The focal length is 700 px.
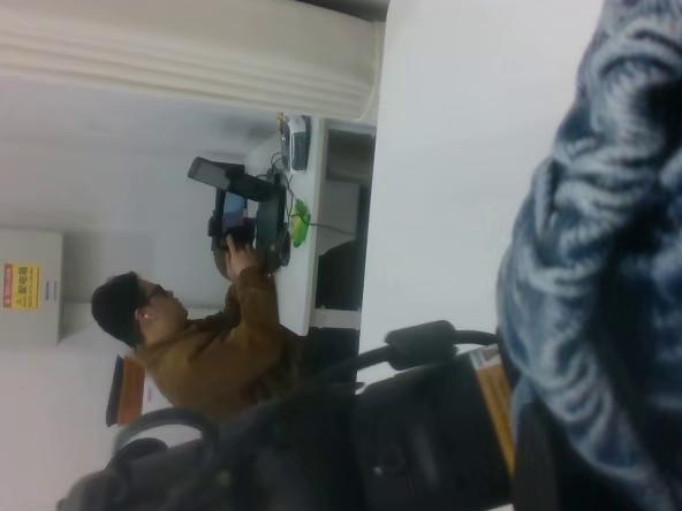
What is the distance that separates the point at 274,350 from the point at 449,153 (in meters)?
1.463

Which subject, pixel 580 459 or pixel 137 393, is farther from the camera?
pixel 137 393

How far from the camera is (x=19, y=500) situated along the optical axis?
3.569 metres

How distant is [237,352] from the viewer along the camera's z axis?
6.842 feet

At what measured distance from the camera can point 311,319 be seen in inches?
71.75

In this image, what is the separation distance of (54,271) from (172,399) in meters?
1.552

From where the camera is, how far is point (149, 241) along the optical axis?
337.7 cm

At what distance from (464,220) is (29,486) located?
11.767 ft

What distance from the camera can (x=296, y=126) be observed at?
1850 mm

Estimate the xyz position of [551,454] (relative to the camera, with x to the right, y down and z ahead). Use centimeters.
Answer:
(3.0, 2.9, 10.3)

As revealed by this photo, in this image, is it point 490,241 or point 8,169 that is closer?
point 490,241

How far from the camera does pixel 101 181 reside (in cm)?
322.7

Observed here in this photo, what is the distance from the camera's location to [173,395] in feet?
6.995

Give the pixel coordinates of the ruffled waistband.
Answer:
(608, 271)

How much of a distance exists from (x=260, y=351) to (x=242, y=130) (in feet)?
3.013

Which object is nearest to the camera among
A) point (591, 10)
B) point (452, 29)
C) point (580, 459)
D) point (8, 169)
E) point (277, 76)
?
point (580, 459)

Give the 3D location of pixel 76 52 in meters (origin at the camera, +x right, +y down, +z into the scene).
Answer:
(-0.324, -0.249, 0.863)

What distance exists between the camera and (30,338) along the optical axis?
3.440 metres

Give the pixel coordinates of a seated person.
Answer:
(206, 340)
